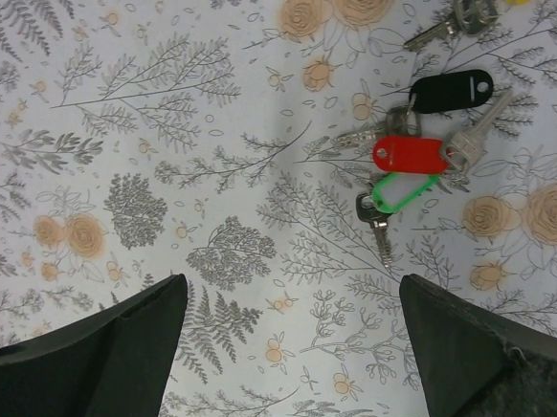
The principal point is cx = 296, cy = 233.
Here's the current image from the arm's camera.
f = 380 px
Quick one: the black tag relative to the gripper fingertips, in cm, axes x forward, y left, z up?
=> 7.3, -10.0, 10.5
